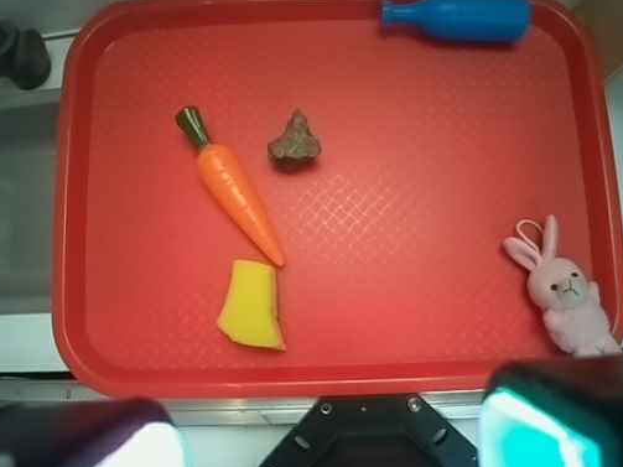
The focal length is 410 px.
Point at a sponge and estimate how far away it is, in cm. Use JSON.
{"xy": [253, 304], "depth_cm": 26.2}
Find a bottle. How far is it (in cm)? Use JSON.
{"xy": [462, 17], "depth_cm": 29.3}
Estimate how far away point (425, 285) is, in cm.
29.5
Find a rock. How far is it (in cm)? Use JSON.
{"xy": [295, 141], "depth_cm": 27.2}
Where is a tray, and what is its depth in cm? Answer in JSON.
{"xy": [457, 349], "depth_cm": 29.2}
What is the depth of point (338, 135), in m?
0.303
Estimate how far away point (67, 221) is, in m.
0.277
